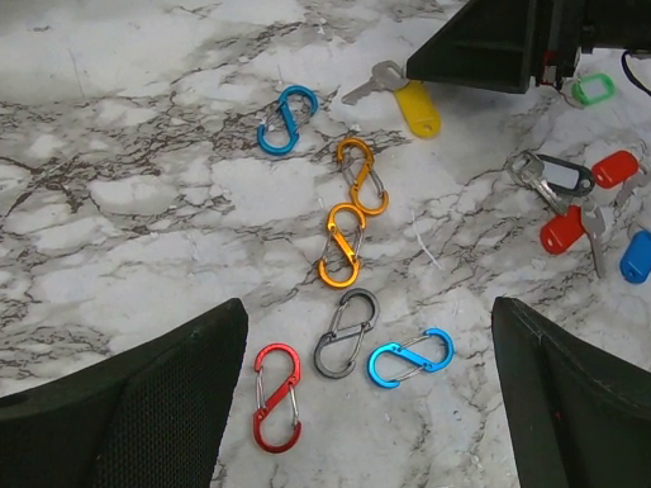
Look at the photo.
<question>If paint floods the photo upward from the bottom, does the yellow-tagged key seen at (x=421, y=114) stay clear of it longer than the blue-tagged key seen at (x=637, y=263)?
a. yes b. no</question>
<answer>a.</answer>
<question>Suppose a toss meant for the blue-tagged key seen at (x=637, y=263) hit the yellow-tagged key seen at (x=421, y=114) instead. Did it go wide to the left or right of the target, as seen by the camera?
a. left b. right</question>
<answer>a.</answer>
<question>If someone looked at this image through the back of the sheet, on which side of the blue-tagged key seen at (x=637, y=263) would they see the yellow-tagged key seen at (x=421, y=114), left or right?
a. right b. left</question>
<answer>a.</answer>
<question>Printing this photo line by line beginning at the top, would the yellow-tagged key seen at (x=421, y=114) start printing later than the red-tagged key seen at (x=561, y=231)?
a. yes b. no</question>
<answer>b.</answer>
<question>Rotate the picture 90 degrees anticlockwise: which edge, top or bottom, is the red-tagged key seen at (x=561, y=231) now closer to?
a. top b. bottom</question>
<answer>a.</answer>
